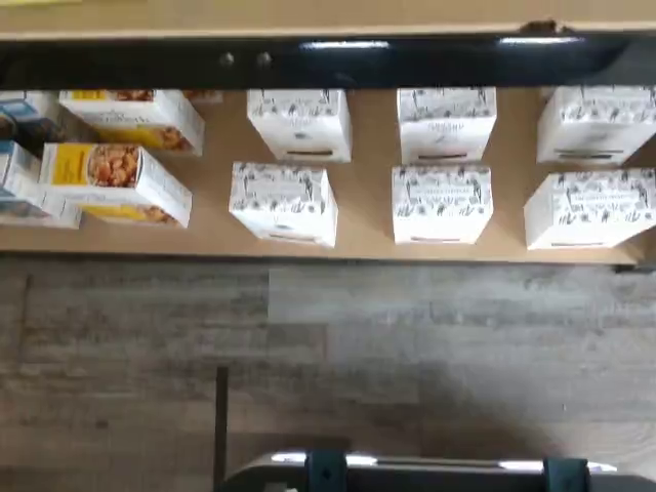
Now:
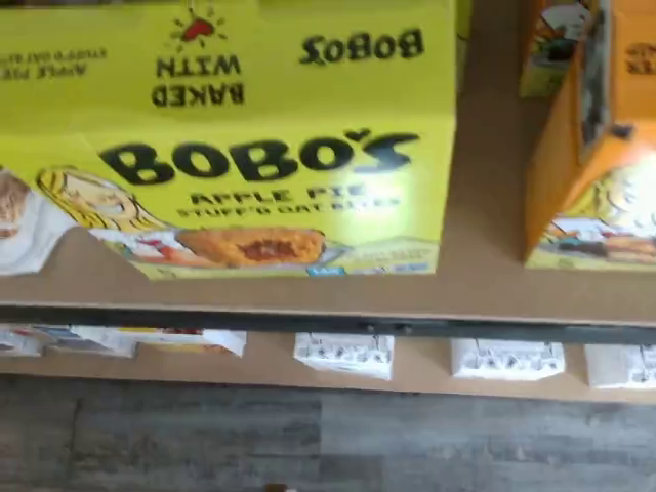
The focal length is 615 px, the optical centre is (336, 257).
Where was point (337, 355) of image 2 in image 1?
[272, 207]
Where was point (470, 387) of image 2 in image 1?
[411, 252]
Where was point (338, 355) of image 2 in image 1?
[273, 206]
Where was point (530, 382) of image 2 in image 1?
[469, 245]
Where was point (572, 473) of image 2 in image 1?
[509, 333]
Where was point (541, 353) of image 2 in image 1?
[470, 199]
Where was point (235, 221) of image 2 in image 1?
out of view
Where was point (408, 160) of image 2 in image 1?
out of view
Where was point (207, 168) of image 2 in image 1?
out of view
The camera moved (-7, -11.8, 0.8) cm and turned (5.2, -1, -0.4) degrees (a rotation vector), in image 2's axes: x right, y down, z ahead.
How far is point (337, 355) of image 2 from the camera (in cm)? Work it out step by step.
Same point in image 1: (272, 207)
Lens distortion: small
Corrected for the turn = (272, 207) rotated by (-5.2, 1, 0.4) degrees = (283, 263)
Parallax in y = 263 - 355 = -92 px
Pixels from centre = 263 - 257 = 6 px
Depth = (focal length * move down - pixels from centre * move ahead) / parallax = (615 * (-11.8) - 6 * 0.8) / (-92) = (-7257 - 4.8) / (-92) = -7261.8 / (-92) = 78.9 cm
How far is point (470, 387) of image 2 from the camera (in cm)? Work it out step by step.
Same point in image 1: (411, 252)
Lens distortion: small
Corrected for the turn = (411, 252) rotated by (-5.2, 1, 0.4) degrees = (422, 309)
Parallax in y = 309 - 387 = -78 px
Pixels from centre = 309 - 257 = 52 px
Depth = (focal length * move down - pixels from centre * move ahead) / parallax = (615 * (-11.8) - 52 * 0.8) / (-78) = (-7257 - 41.6) / (-78) = -7298.6 / (-78) = 93.6 cm
